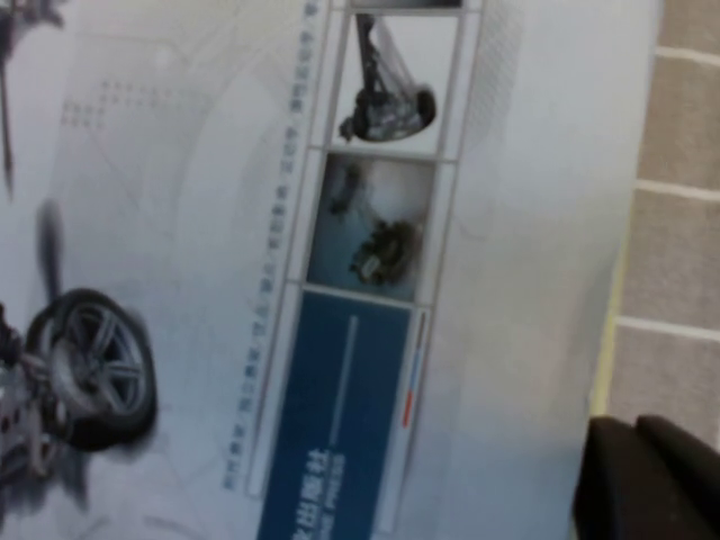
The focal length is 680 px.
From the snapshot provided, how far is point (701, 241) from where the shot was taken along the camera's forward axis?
208 mm

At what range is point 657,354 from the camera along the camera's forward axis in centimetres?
20.9

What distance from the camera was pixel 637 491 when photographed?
9.0 centimetres

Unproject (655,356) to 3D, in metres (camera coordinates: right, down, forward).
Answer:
(0.090, 0.022, 0.209)

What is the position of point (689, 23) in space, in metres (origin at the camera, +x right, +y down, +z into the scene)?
(0.103, -0.082, 0.213)

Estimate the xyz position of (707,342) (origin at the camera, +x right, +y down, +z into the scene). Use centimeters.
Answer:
(10.5, 1.7, 20.6)

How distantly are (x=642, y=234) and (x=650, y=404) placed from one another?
52 mm

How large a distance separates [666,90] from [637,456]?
6.04 inches

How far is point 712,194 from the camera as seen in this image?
209 mm

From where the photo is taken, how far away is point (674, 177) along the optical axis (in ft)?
0.693

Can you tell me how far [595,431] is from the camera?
0.363 feet

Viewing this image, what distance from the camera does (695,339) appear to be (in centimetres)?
20.7

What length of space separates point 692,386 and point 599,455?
0.118 m

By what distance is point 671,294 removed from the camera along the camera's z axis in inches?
8.23

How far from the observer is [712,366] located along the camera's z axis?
20.5cm

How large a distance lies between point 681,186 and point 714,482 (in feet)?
0.462
